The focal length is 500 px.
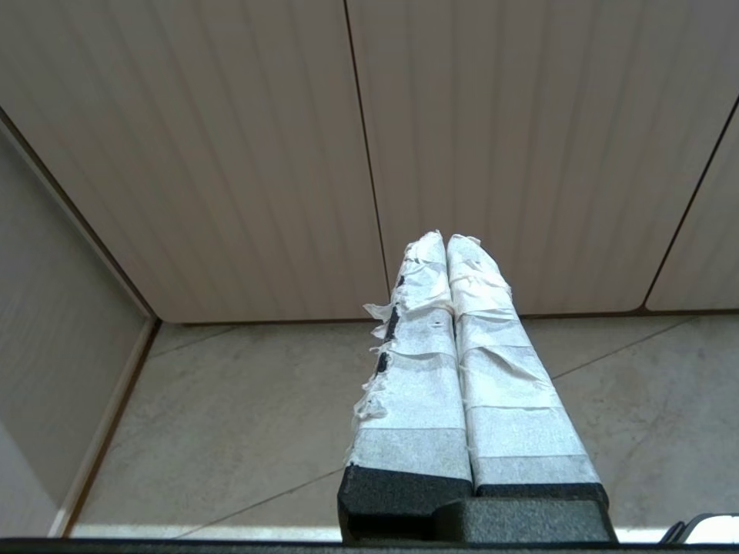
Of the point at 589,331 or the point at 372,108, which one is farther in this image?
the point at 589,331

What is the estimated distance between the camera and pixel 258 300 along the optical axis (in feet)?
2.81

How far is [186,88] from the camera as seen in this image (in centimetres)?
54.8

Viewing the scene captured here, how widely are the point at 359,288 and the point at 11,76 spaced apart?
502 millimetres

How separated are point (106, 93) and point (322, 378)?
1.713 feet

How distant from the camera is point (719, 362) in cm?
77.9

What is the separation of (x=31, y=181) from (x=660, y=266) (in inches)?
35.30

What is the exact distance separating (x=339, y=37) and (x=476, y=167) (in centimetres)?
22.4

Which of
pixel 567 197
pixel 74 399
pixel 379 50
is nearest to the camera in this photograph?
pixel 379 50

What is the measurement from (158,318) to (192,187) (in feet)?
1.33

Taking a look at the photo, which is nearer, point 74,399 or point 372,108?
point 372,108

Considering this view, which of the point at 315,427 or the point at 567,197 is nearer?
the point at 567,197

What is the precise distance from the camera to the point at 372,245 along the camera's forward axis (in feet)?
2.40

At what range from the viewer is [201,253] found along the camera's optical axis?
76.7 centimetres

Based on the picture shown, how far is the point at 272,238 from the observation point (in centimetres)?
73.3

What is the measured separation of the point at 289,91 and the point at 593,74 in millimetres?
323

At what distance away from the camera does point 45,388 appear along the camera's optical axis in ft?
2.34

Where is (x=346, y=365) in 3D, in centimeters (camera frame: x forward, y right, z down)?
(87.4, -4.0, 15.3)

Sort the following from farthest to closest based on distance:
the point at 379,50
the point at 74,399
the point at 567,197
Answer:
the point at 74,399
the point at 567,197
the point at 379,50

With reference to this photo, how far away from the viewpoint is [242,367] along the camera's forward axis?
90.1cm

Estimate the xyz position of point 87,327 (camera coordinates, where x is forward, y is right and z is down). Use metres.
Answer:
(0.792, -0.431, 0.077)

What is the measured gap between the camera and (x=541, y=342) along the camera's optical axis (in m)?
0.85

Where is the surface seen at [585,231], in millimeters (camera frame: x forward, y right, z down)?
(685, 305, -65)
